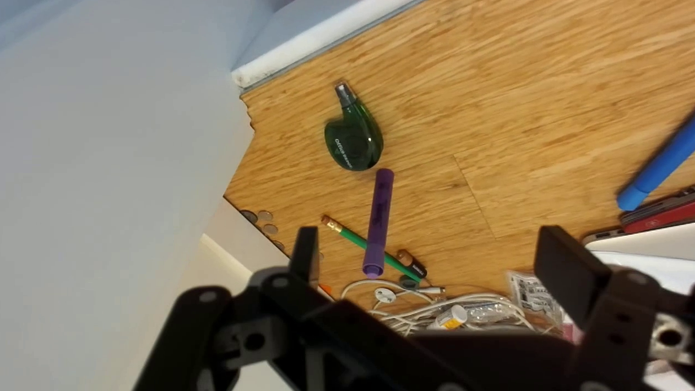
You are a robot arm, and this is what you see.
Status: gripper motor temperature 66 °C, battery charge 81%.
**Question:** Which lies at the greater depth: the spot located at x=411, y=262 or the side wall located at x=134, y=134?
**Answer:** spot located at x=411, y=262

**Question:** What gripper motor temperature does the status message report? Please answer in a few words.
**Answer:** 66 °C

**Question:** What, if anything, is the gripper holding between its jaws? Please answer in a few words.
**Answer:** Nothing visible; the jaws are apart.

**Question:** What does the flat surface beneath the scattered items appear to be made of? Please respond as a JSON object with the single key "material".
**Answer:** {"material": "wood"}

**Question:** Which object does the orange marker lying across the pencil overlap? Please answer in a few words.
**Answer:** The marker is purple, not orange.

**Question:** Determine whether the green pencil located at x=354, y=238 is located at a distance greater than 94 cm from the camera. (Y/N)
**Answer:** N

